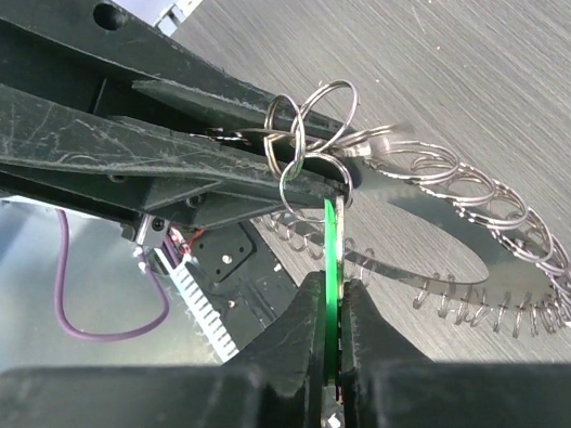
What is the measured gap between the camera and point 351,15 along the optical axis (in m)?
0.545

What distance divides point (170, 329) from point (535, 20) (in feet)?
1.771

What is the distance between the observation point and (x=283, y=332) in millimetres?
96

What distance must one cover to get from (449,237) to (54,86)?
391mm

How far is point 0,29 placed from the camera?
141mm

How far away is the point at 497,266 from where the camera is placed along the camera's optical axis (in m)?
0.135

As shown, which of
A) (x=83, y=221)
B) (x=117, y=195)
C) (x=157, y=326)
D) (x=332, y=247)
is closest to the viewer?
(x=332, y=247)

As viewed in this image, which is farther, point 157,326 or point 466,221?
point 157,326

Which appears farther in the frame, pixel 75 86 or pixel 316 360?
pixel 75 86

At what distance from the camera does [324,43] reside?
55.6 centimetres

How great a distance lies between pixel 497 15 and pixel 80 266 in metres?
0.611

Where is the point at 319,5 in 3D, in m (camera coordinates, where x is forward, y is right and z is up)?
(0.567, 0.042, 0.249)

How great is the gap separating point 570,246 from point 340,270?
1.250 ft

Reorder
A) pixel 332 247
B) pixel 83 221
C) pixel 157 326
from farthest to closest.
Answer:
1. pixel 83 221
2. pixel 157 326
3. pixel 332 247

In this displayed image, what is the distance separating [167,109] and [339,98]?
398 mm

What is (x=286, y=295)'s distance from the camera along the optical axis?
53.0cm

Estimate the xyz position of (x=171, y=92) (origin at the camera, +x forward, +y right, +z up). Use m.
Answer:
(0.142, -0.032, 0.035)

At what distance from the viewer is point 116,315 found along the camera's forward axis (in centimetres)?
64.1

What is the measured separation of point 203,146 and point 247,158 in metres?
0.013

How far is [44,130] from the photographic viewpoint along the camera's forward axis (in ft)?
0.447

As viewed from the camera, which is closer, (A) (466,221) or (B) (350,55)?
(A) (466,221)

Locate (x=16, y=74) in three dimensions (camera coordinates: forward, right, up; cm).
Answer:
(14.6, -7.7, 4.0)

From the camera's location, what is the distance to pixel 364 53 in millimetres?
530
